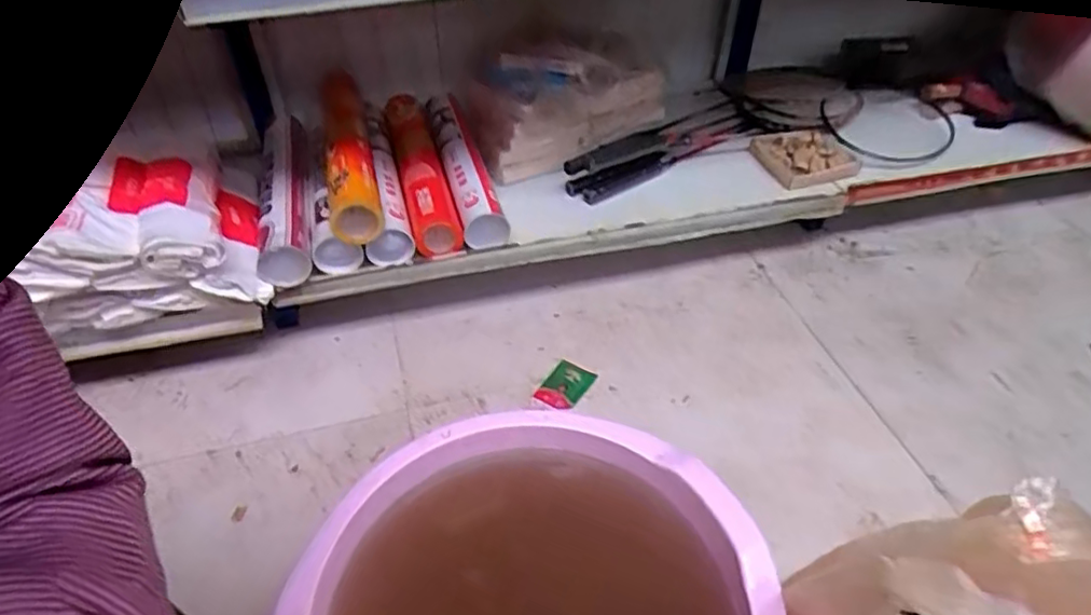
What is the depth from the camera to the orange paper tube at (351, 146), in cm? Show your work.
Edge pixels: (331, 71), (360, 245)
Actual span parallel to the image plane ~ 24.4 cm
Span in pixels = sqrt((360 - 331)**2 + (245 - 71)**2) = 176 px
Focal length ~ 660 px
Depth = focal length * actual span / span in pixels = 660 * 24.4 / 176 = 91.5 cm
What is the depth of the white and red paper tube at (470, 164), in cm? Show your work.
Edge pixels: (446, 95), (491, 248)
Actual span parallel to the image plane ~ 23.4 cm
Span in pixels = sqrt((491 - 446)**2 + (248 - 95)**2) = 159 px
Depth = focal length * actual span / span in pixels = 660 * 23.4 / 159 = 97.1 cm
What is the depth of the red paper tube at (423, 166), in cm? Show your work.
Edge pixels: (396, 94), (445, 256)
Actual span parallel to the image plane ~ 25.2 cm
Span in pixels = sqrt((445 - 396)**2 + (256 - 94)**2) = 169 px
Depth = focal length * actual span / span in pixels = 660 * 25.2 / 169 = 98.4 cm
